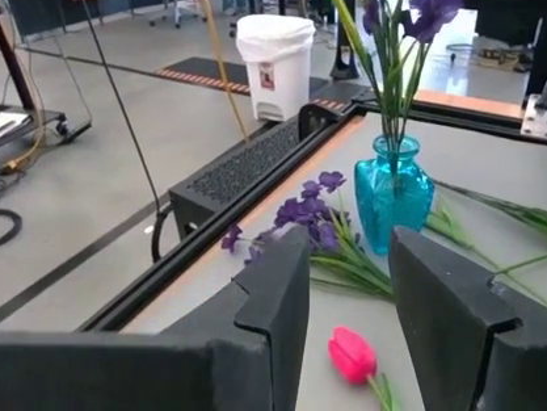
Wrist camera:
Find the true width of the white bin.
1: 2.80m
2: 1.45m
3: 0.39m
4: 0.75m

3

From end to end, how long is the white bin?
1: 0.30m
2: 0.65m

2

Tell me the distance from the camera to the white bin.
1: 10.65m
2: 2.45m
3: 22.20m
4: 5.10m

2

